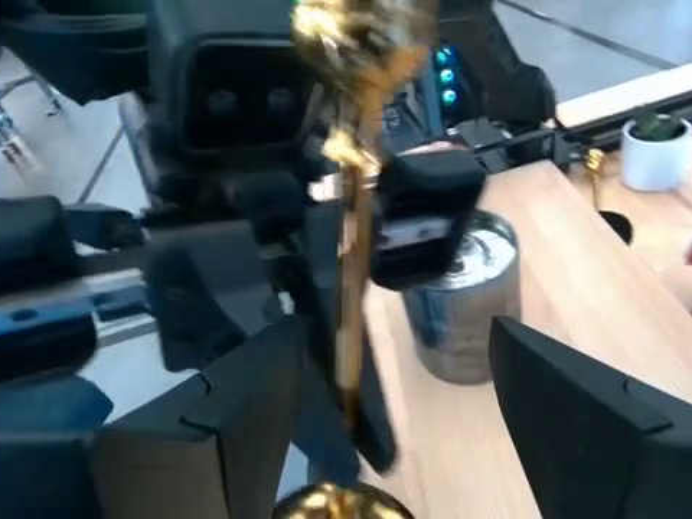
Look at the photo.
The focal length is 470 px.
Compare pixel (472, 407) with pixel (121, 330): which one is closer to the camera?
Pixel (472, 407) is nearer the lens.
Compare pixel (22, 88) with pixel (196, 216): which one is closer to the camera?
Pixel (196, 216) is nearer the lens.
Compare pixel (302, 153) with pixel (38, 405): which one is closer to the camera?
Pixel (302, 153) is nearer the lens.
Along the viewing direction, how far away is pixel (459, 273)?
Estimated at 26.2 centimetres.
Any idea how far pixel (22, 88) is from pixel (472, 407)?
Straight line: 600.5 centimetres.
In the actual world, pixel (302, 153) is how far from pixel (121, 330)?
They're about 213.2 centimetres apart.
